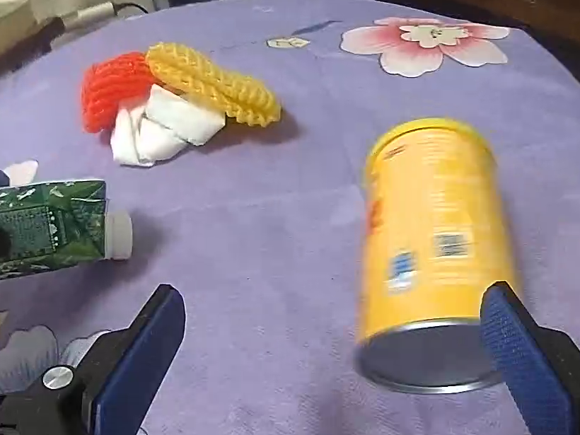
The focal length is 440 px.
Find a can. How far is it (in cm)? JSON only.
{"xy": [436, 245], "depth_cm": 16.1}
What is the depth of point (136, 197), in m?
0.285
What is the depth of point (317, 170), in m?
0.286
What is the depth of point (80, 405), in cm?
6.5
